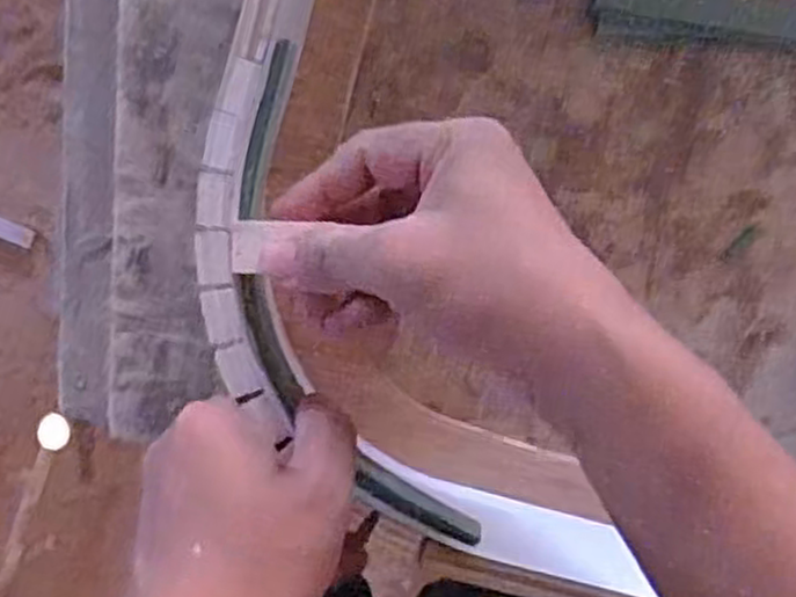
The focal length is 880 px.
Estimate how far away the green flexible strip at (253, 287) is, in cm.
36.5
